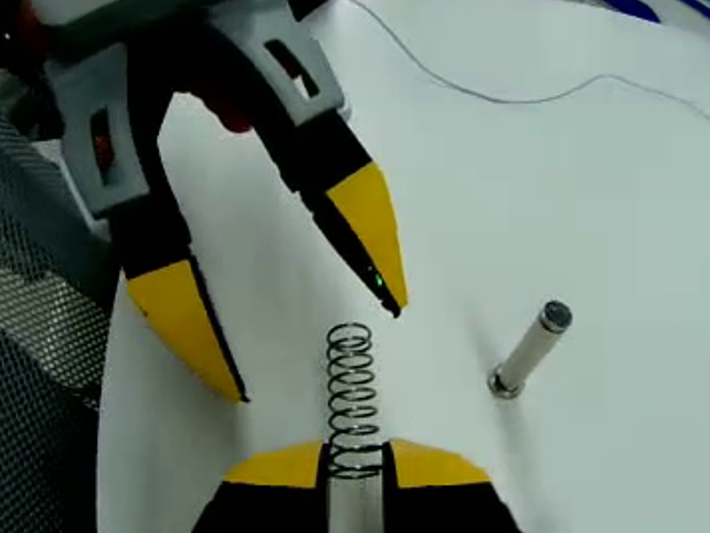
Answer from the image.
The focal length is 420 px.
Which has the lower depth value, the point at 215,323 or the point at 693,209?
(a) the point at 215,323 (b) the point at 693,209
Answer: (a)
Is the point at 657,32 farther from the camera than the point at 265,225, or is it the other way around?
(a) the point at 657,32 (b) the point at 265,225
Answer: (a)
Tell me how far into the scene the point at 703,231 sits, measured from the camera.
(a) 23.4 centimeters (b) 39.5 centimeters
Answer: (a)
